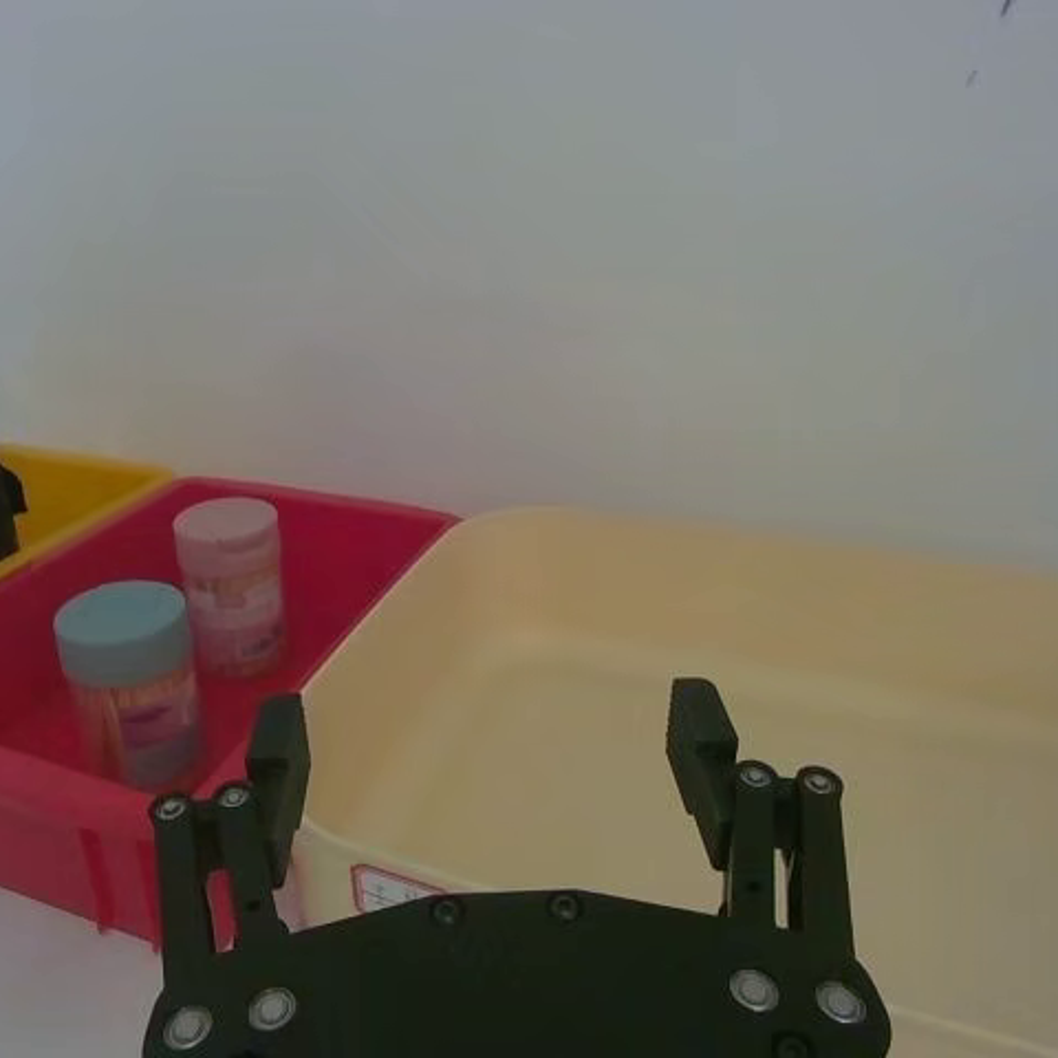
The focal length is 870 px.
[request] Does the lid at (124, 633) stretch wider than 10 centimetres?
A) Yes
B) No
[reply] B
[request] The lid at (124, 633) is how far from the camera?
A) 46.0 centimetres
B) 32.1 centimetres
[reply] B
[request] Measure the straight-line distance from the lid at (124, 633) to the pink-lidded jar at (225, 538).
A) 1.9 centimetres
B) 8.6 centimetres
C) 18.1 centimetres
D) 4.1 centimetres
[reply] B
